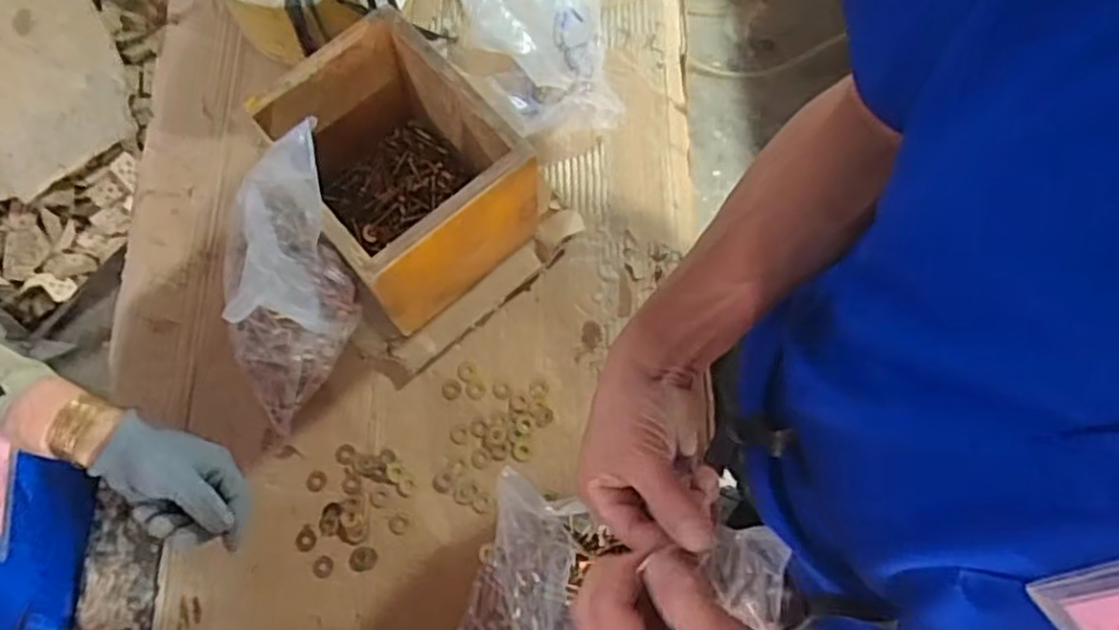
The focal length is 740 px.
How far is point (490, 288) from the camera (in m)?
0.74
